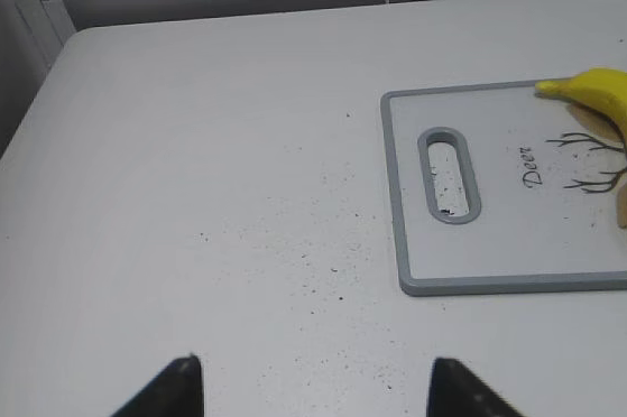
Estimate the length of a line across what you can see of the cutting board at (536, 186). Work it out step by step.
Physical size ≈ 17.7 cm
Edge pixels: (390, 194), (625, 182)
Apparent size = √((625 - 390)² + (194 - 182)²) = 235 px
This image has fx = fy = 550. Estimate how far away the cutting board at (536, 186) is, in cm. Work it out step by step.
Distance from the camera = focal length × physical size / apparent size = 550 × 17.7 / 235 = 41.4 cm
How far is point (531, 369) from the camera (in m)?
0.347
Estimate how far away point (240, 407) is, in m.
0.351
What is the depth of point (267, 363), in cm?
36.8
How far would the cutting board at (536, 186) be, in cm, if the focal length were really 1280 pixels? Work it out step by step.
Distance from the camera = focal length × physical size / apparent size = 1280 × 17.7 / 235 = 96.4 cm
